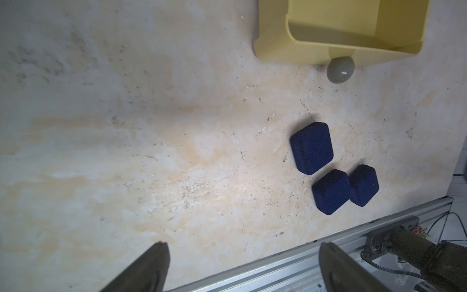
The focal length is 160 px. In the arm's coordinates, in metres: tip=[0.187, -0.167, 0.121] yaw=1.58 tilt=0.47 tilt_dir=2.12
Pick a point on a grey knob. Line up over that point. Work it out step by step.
Grey knob: at (341, 67)
Spot straight below the gripper: (201, 178)
Offset right in the image ≈ 0.155 m
Offset up in the image ≈ 0.119 m
Image right, in the arm's axes = (cos(yaw), sin(yaw)) = (cos(1.58), sin(1.58)) = (-0.009, 1.000)
Image up, in the arm's axes = (-sin(yaw), cos(yaw)) = (-1.000, -0.009)
Move = offset right × image right + offset up × image up = 0.155 × (-0.009, 1.000) + 0.119 × (-1.000, -0.009) = (-0.120, 0.154) m
Target = tip + move = (0.187, -0.167) + (-0.120, 0.154) = (0.067, -0.013) m
Distance to move = √((-0.120)² + 0.154²) = 0.195 m
Lined up before the move (within 0.02 m)? 0.195 ≥ 0.02, so no
